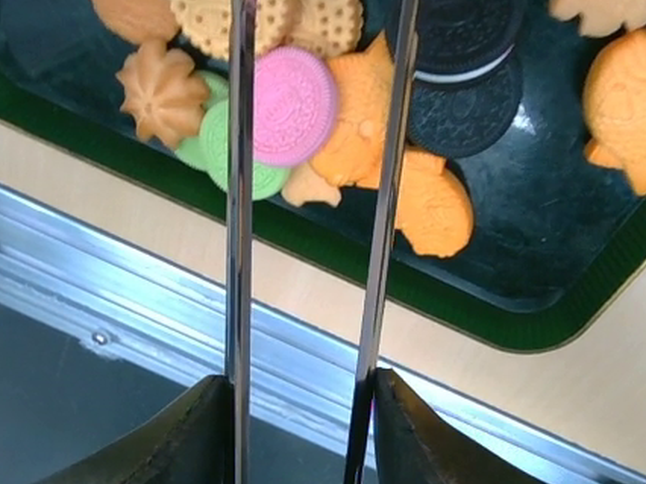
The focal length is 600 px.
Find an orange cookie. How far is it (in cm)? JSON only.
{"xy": [164, 93], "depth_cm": 25.0}
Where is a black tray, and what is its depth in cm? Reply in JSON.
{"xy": [549, 210], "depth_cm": 26.2}
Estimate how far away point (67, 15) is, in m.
0.26
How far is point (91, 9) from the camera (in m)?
0.26
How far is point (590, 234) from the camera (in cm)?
26.5
